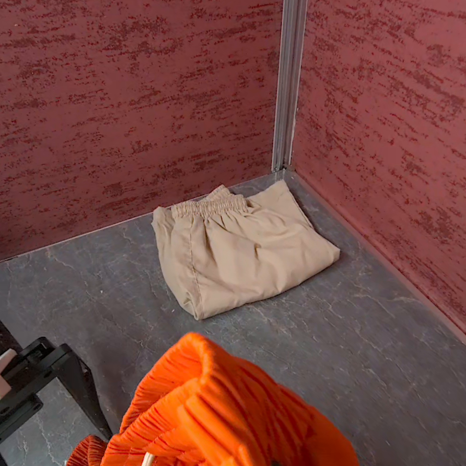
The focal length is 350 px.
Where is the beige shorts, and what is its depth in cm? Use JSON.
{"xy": [237, 252], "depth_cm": 64.9}
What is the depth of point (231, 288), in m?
0.604
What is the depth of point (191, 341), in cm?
10.2
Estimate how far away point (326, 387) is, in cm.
51.7
